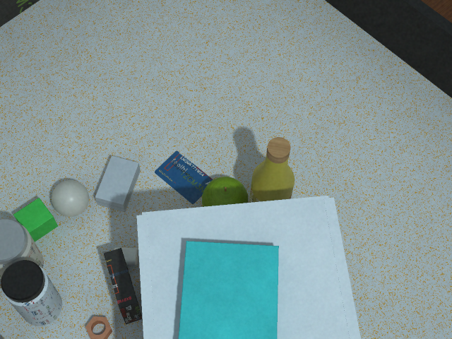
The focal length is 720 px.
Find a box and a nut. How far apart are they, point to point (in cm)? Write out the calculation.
Box: at (123, 286), depth ≈ 99.3 cm
Nut: at (94, 323), depth ≈ 104.2 cm
Offset across the image ≈ 7.9 cm
Depth offset = 104.2 - 99.3 = 4.9 cm
Distance = sqrt(offset across the image^2 + depth offset^2) = sqrt(7.9^2 + 4.9^2) = 9.3 cm
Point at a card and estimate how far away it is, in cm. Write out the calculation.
Pixel: (183, 176)
Edges: (173, 188), (193, 165)
Apparent size = sqrt((193 - 173)^2 + (188 - 165)^2) = 30 px
True size ≈ 5.2 cm
Depth = focal length * true size / apparent size = 720 * 5.2 / 30 = 124.8 cm
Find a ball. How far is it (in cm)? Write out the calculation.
Pixel: (70, 198)
Edges: (51, 198), (88, 198)
Apparent size = 88 - 51 = 37 px
True size ≈ 5.5 cm
Depth = focal length * true size / apparent size = 720 * 5.5 / 37 = 107.0 cm
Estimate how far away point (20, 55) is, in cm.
126.3
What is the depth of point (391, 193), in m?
1.156
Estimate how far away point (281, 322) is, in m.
0.799
